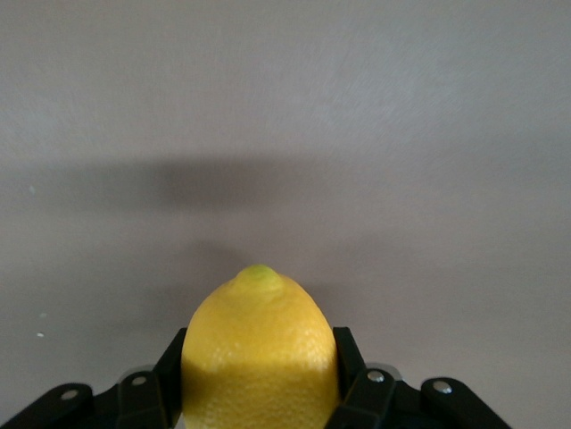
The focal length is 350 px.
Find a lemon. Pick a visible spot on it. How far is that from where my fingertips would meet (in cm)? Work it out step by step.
Where the fingertips would meet: at (265, 341), depth ~ 16.4 cm
Lemon: at (259, 368), depth ~ 11.4 cm
Ahead = object depth - fingertip depth = 11.4 - 16.4 = -5.0 cm
Right of the fingertips ~ 0.1 cm
Down from the fingertips ~ -0.9 cm
Straight-line distance = sqrt(ahead**2 + right**2 + down**2) = sqrt((-5.0)**2 + 0.1**2 + (-0.9)**2) = 5.1 cm
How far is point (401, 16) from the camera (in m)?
0.185
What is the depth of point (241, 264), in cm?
21.5
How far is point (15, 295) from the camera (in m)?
0.222
